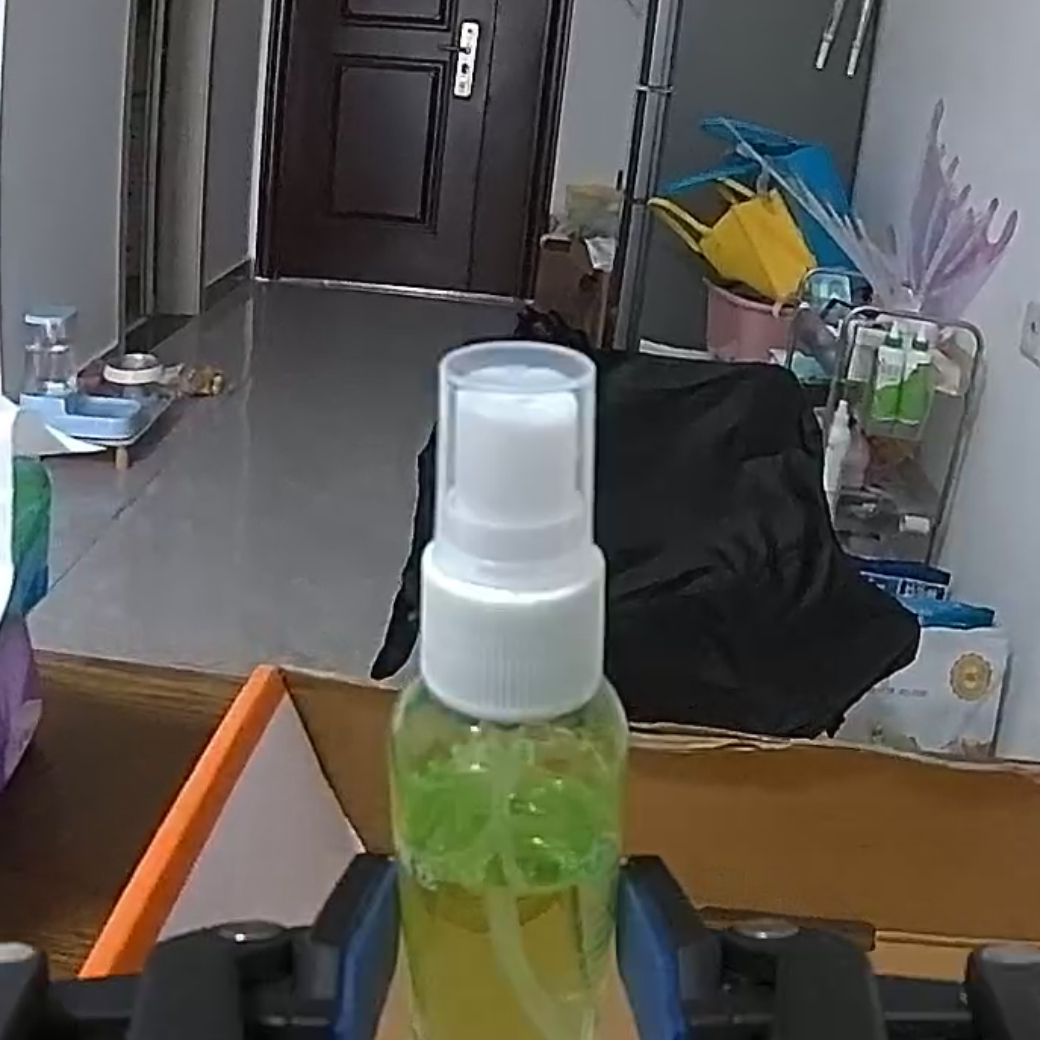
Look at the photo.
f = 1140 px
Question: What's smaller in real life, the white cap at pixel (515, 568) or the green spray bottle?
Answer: white cap

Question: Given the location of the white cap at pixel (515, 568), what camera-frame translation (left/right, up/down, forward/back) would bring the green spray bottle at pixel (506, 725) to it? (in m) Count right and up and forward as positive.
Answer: +0.001, +0.018, -0.006

